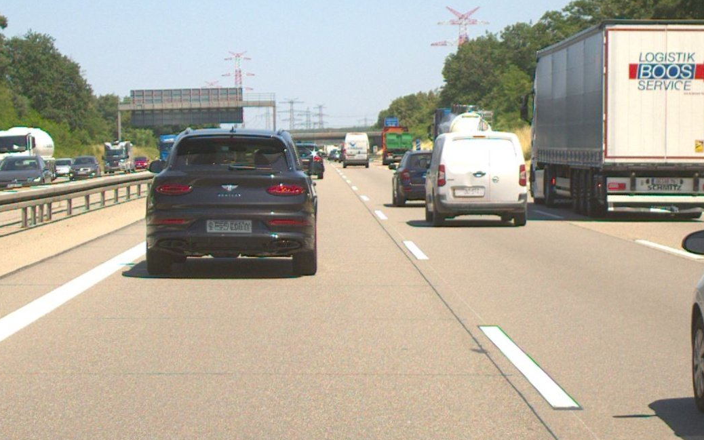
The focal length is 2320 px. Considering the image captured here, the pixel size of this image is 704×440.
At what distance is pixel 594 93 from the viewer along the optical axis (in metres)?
52.1

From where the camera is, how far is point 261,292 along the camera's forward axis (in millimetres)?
24224

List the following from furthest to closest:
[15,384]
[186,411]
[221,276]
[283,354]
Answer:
[221,276]
[283,354]
[15,384]
[186,411]

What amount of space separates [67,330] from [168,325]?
1.10 meters

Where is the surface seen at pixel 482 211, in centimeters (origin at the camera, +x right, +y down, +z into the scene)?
(239, -16, 4262)

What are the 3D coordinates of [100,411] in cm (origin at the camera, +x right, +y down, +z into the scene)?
(-144, 109, 1329)

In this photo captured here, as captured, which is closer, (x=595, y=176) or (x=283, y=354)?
(x=283, y=354)

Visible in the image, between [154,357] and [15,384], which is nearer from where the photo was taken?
[15,384]

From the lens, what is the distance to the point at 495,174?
4249 cm

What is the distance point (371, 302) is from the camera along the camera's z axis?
22.3 metres

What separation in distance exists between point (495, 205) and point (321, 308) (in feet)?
68.5

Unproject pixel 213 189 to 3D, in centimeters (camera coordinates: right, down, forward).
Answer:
(-146, -32, 2449)

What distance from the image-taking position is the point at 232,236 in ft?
80.7

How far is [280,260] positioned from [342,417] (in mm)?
12324

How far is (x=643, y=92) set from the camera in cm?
4586

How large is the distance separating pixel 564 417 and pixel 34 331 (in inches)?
271

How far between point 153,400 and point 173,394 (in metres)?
0.37

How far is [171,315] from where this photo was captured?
20843 millimetres

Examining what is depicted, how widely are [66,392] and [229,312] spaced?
6.91 meters

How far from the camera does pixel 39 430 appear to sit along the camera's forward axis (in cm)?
1263

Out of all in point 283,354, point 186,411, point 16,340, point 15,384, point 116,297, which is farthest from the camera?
point 116,297

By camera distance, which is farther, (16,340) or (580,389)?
(16,340)

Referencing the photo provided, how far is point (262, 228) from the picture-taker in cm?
2429
